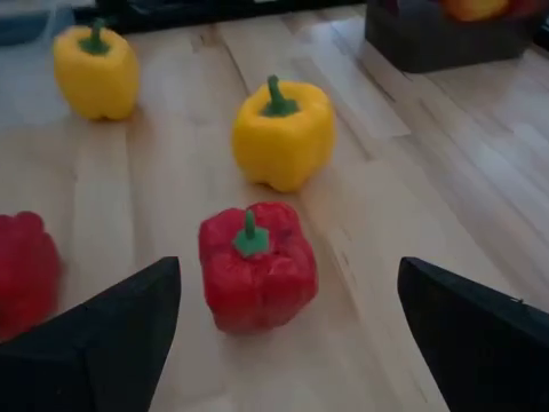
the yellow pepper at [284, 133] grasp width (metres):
0.08
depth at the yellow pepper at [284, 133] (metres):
0.26
